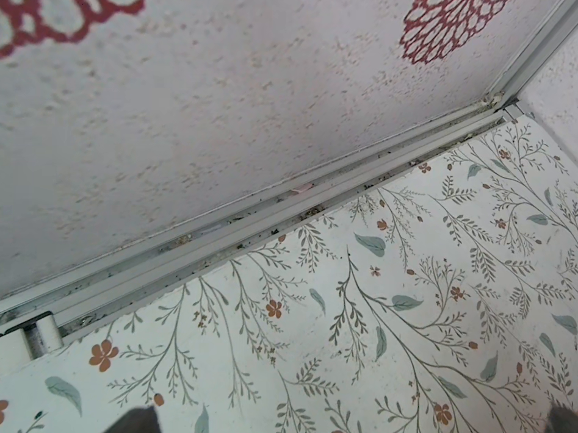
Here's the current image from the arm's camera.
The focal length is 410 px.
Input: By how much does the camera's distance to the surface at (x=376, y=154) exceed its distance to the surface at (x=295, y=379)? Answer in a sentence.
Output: The surface at (x=376, y=154) sits 16.1cm further back.
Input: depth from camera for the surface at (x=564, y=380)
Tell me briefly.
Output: About 36.8cm.
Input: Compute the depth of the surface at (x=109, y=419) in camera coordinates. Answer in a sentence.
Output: Its depth is about 29.4cm.
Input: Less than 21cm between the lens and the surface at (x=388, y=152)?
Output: no
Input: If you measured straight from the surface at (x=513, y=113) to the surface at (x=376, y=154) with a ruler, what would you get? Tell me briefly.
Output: approx 25.3cm
